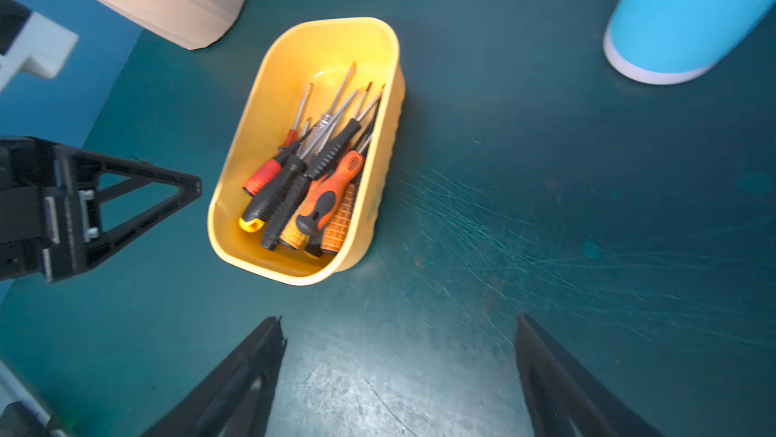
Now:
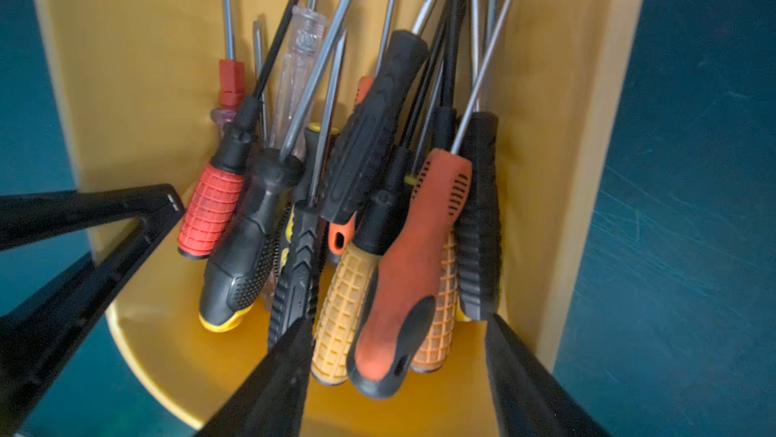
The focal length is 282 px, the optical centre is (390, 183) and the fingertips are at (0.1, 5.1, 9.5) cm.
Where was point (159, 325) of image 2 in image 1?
[225, 223]
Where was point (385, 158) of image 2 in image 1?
[335, 157]
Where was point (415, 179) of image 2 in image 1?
[341, 160]
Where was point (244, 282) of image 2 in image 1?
[267, 205]
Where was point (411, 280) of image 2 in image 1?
[328, 189]
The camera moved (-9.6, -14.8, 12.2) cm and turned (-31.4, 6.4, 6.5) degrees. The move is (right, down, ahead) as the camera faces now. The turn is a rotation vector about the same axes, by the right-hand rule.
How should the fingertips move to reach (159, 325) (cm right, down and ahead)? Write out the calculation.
Match in image 1: (225, 223)
Lens distortion: small
Corrected for the turn = (225, 223) rotated by (31.4, -6.4, -6.5) degrees = (164, 83)
Parallax in y = 83 - 325 = -242 px
Pixels from centre = 83 - 183 = -100 px
Depth = (focal length * move down - pixels from centre * move ahead) / parallax = (282 * (-14.8) - (-100) * 12.2) / (-242) = (-4173.6 - (-1220)) / (-242) = -2953.6 / (-242) = 12.2 cm
Right of the camera ≈ -10.0 cm
Down from the camera ≈ 5.8 cm
Offset = (right, down, depth) - fingertips = (-10.0, 5.8, 12.2) - (0.1, 5.1, 9.5) = (-10.1, 0.7, 2.7) cm
Would closing now pinch that exact spot? no
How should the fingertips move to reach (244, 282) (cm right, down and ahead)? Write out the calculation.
Match in image 1: (267, 205)
Lens distortion: small
Corrected for the turn = (267, 205) rotated by (31.4, -6.4, -6.5) degrees = (205, 56)
Parallax in y = 56 - 282 = -226 px
Pixels from centre = 56 - 183 = -127 px
Depth = (focal length * move down - pixels from centre * move ahead) / parallax = (282 * (-14.8) - (-127) * 12.2) / (-226) = (-4173.6 - (-1549.4)) / (-226) = -2624.2 / (-226) = 11.6 cm
Right of the camera ≈ -6.0 cm
Down from the camera ≈ 3.8 cm
Offset = (right, down, depth) - fingertips = (-6.0, 3.8, 11.6) - (0.1, 5.1, 9.5) = (-6.1, -1.3, 2.1) cm
Would closing now pinch that exact spot? no
